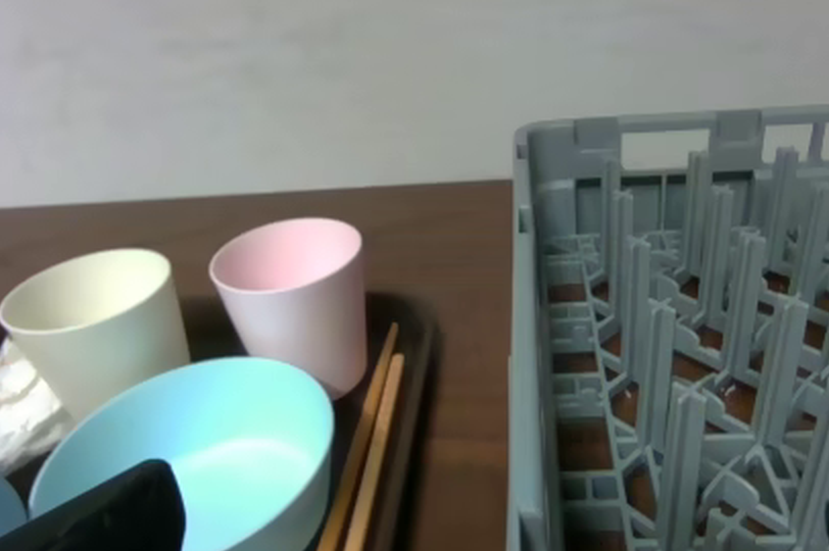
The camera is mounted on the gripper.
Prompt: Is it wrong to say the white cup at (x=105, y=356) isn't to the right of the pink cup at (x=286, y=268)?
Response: no

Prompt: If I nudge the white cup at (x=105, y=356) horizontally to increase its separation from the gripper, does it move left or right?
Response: left

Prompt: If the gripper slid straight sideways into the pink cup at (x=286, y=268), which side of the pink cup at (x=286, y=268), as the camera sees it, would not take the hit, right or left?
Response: left

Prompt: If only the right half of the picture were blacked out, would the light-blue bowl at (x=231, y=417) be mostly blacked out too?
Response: no

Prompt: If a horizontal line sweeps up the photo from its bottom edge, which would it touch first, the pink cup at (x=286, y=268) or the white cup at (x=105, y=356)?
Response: the white cup

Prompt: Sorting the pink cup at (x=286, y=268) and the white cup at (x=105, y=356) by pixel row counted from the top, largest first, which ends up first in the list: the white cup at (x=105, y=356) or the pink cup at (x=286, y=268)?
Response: the white cup

